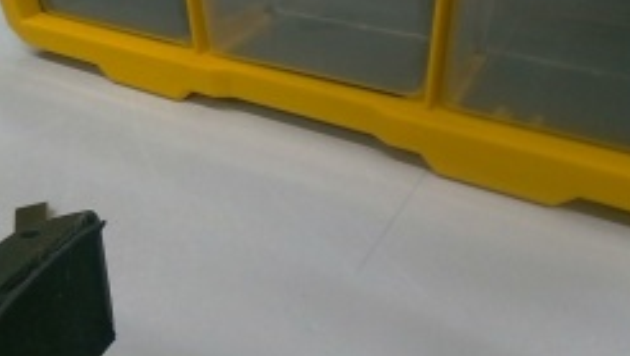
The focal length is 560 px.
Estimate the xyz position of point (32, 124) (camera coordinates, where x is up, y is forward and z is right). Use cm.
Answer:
(2.6, 28.2, -14.0)

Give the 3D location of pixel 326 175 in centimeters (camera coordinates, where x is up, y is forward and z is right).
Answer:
(0.1, 24.3, 0.5)

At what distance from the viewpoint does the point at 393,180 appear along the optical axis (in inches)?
9.38

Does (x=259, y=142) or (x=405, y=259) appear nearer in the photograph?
(x=405, y=259)

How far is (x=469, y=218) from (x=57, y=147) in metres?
0.190

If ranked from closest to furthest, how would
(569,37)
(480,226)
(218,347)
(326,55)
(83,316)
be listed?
(83,316) → (218,347) → (569,37) → (480,226) → (326,55)

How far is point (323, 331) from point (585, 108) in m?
0.124

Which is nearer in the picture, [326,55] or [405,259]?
[405,259]

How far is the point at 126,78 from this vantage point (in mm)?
305

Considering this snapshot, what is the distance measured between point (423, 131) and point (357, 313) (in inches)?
3.36

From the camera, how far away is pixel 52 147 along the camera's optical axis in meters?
0.265

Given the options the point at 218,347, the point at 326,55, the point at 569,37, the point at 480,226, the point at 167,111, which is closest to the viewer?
the point at 218,347

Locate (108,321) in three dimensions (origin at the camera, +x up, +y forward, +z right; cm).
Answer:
(-2.3, 8.8, -3.3)

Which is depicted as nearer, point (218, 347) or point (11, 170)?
point (218, 347)

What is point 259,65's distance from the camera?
269mm

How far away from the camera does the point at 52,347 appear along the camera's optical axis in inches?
2.88

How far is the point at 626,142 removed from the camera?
7.88 inches

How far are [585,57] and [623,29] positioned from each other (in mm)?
15

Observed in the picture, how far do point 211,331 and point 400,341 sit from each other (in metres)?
0.060

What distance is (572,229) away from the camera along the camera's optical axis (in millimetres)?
210

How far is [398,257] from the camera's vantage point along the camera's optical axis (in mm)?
201

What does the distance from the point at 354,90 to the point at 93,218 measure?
175 mm

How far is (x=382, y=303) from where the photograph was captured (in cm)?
18.4
